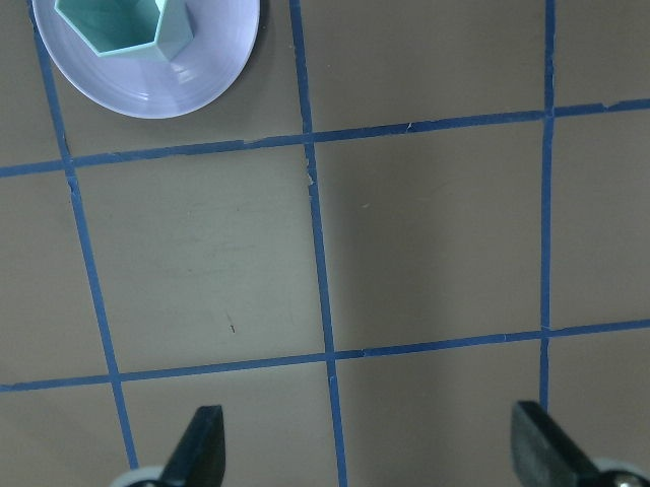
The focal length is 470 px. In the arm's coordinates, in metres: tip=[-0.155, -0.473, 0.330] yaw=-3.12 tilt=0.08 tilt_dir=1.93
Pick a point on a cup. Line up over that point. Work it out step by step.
Cup: pixel (117, 25)
Spot straight below the gripper: (332, 238)
Offset right in the image ≈ -0.188 m
Offset up in the image ≈ 0.203 m
Image right, in the arm's axes = (cos(yaw), sin(yaw)) = (cos(-3.12), sin(-3.12)) = (-1.000, -0.022)
Image up, in the arm's axes = (-sin(yaw), cos(yaw)) = (0.022, -1.000)
Move = offset right · image right + offset up · image up = -0.188 · (-1.000, -0.022) + 0.203 · (0.022, -1.000) = (0.192, -0.199) m
Goal = tip + move = (-0.155, -0.473) + (0.192, -0.199) = (0.037, -0.672) m
Length of the move = √(0.192² + (-0.199)²) = 0.277 m
Lined up already (within 0.02 m)? 0.277 ≥ 0.02, so no
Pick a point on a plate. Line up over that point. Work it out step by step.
Plate: pixel (192, 75)
Spot straight below the gripper: (332, 238)
Offset right in the image ≈ -0.130 m
Offset up in the image ≈ 0.164 m
Image right, in the arm's axes = (cos(yaw), sin(yaw)) = (cos(-3.12), sin(-3.12)) = (-1.000, -0.022)
Image up, in the arm's axes = (-sin(yaw), cos(yaw)) = (0.022, -1.000)
Move = offset right · image right + offset up · image up = -0.130 · (-1.000, -0.022) + 0.164 · (0.022, -1.000) = (0.134, -0.161) m
Goal = tip + move = (-0.155, -0.473) + (0.134, -0.161) = (-0.021, -0.634) m
Length of the move = √(0.134² + (-0.161)²) = 0.209 m
Lined up already (within 0.02 m)? 0.209 ≥ 0.02, so no
